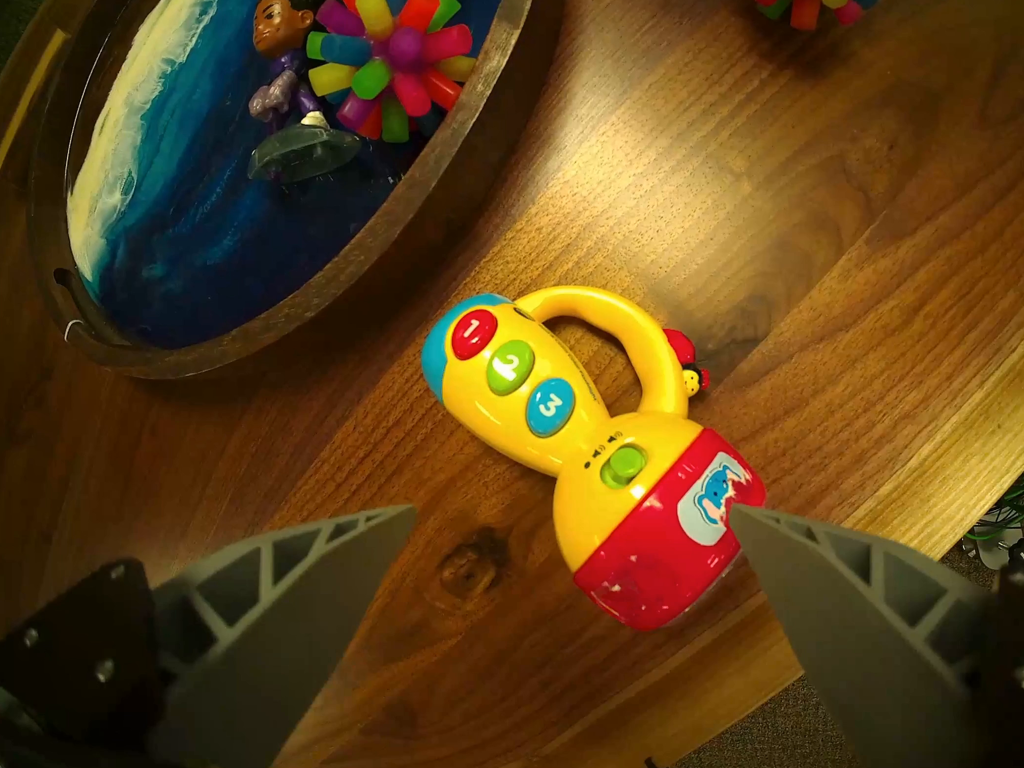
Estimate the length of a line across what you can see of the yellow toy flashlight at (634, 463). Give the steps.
True span ≈ 12.8 cm
Edge pixels: (512, 302), (719, 576)
Span in the image = sqrt((719 - 512)^2 + (576 - 302)^2) = 343 px
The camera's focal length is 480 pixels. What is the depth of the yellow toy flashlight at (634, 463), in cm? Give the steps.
Depth = focal length * true span / span in the image = 480 * 12.8 / 343 = 17.9 cm
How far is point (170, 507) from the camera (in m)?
0.280
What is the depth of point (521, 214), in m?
0.233
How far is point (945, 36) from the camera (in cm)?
19.1
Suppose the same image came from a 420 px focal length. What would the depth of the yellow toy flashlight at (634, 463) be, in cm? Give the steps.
Depth = focal length * true span / span in the image = 420 * 12.8 / 343 = 15.7 cm
